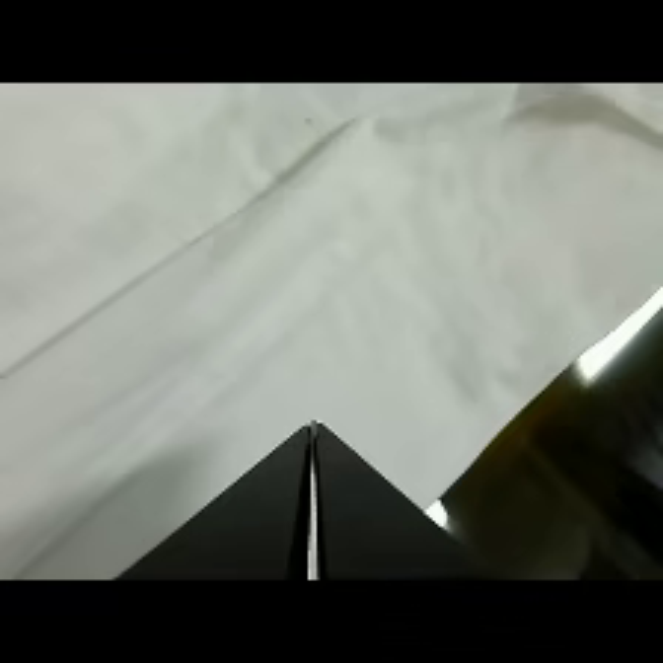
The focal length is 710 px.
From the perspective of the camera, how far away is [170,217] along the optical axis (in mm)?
191

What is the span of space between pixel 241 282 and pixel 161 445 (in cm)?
5.1

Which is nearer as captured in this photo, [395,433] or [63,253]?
[63,253]

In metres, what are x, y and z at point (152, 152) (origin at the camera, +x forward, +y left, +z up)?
(0.187, 0.041, 0.050)

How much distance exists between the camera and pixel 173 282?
7.65 inches

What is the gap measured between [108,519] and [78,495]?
11mm

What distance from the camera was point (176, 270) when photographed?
0.638ft

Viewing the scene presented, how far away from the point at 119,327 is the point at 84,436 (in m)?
0.030

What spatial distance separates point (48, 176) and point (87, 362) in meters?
0.048

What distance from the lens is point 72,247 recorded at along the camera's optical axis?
0.179 m

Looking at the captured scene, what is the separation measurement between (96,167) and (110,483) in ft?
0.276

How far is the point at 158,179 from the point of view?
0.188 m

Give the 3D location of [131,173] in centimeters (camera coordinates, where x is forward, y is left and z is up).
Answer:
(18.5, 4.6, 4.4)

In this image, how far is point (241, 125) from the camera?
0.653 feet

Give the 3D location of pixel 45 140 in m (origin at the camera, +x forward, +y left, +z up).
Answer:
(0.174, 0.064, 0.050)

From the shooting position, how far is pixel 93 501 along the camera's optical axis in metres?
0.192

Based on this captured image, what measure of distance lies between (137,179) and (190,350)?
4.9 centimetres

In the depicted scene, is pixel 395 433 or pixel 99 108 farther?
pixel 395 433

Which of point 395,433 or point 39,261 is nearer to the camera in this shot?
point 39,261

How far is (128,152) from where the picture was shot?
0.603ft

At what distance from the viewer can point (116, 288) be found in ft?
0.611
